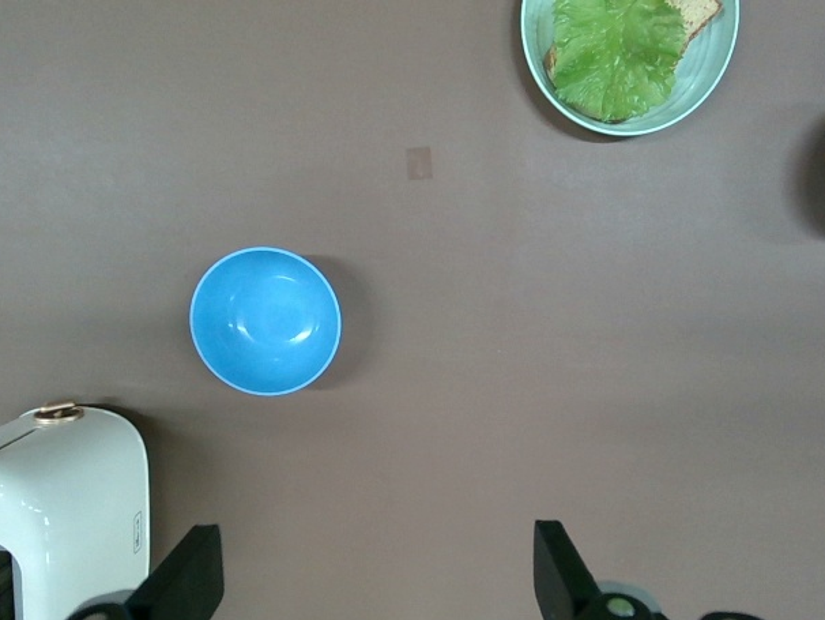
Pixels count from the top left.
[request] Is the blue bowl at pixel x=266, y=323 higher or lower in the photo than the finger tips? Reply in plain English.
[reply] The blue bowl at pixel x=266, y=323 is higher in the photo.
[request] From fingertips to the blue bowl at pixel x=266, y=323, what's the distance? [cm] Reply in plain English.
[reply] The gap between the jaw tips and the blue bowl at pixel x=266, y=323 is about 38.6 cm.
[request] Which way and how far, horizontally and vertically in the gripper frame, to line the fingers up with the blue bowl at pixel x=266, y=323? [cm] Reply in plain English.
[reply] To line the gripper up with the blue bowl at pixel x=266, y=323 in its own frame, it should move 13.6 cm to the left and 4.0 cm up.
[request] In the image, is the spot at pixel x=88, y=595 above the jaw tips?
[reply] No.
